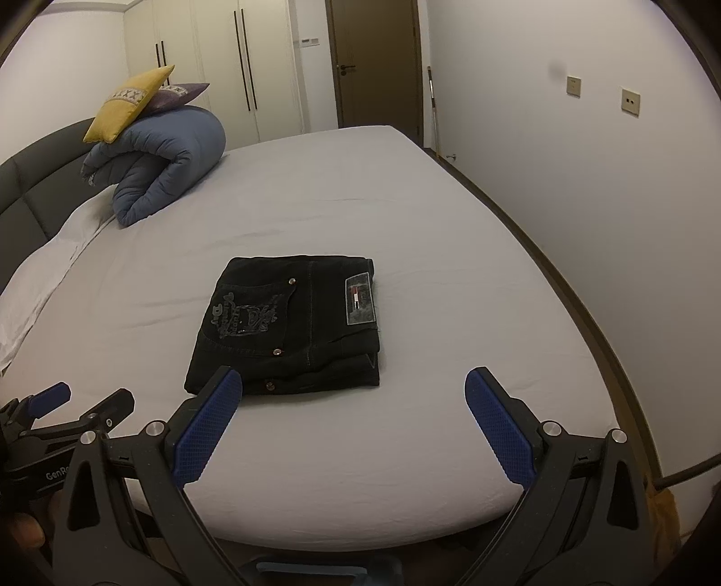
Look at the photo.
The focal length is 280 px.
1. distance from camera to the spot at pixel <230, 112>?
2.010 m
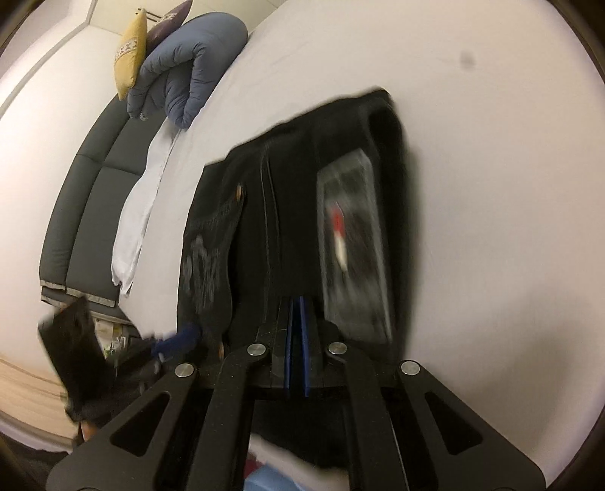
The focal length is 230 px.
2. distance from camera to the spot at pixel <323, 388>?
0.067 m
